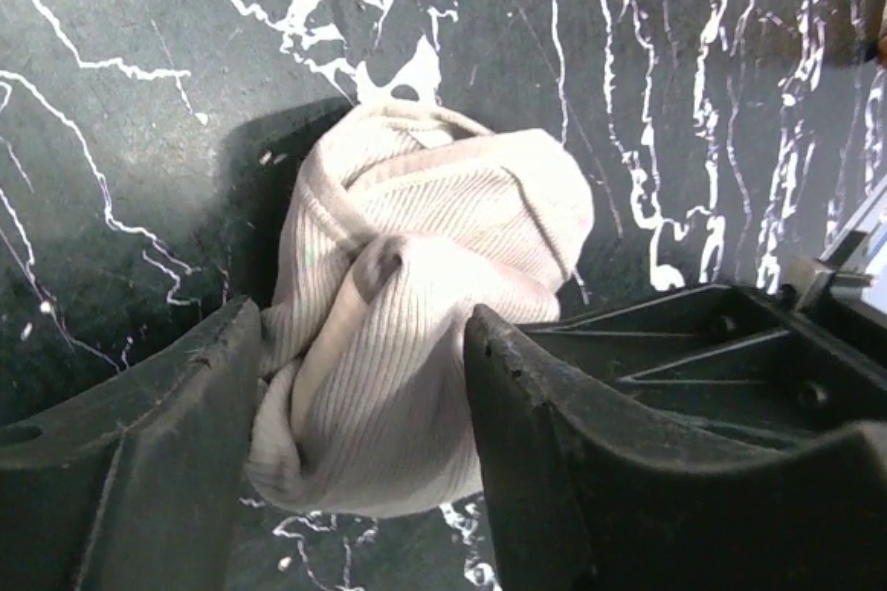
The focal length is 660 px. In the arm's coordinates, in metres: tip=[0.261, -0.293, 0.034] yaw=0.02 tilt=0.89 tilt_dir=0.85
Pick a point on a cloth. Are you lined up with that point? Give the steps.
Cloth: pixel (393, 268)
Spot straight below the gripper: (359, 313)
Gap right in the image ≈ -0.001 m
Gap up in the image ≈ 0.014 m
Image right, in the arm's axes = (cos(yaw), sin(yaw)) = (cos(0.02), sin(0.02)) = (1.000, 0.020)
Image up, in the arm's axes = (-sin(yaw), cos(yaw)) = (-0.020, 1.000)
Move = gap right × image right + gap up × image up = -0.001 × (1.000, 0.020) + 0.014 × (-0.020, 1.000) = (-0.001, 0.014) m
Target = tip + move = (0.261, -0.293) + (-0.001, 0.014) = (0.260, -0.279) m
Distance to move = √((-0.001)² + 0.014²) = 0.014 m
Lined up (within 0.02 m)? 0.014 < 0.02, so yes
